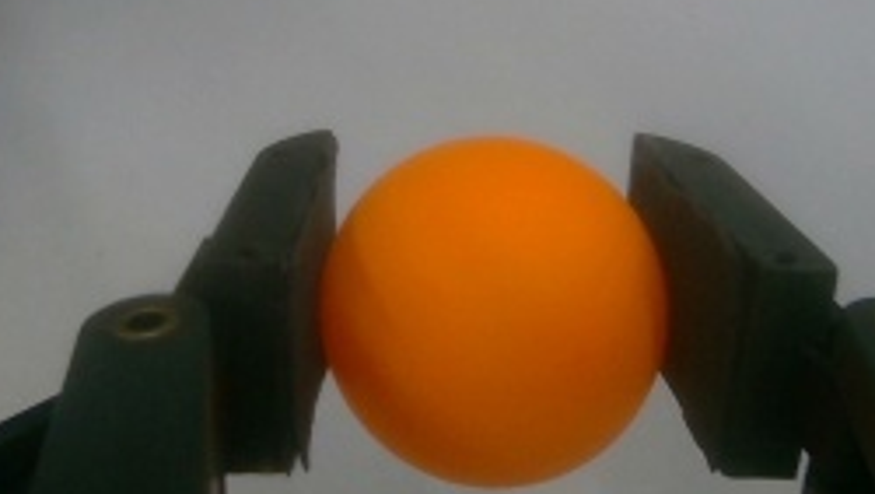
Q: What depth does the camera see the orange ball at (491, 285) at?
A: 7.2cm
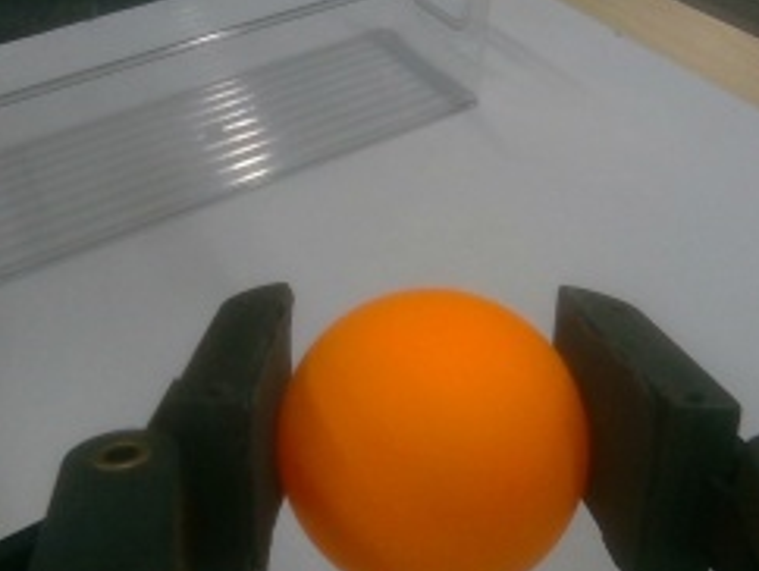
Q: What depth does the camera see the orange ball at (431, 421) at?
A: 7.1cm
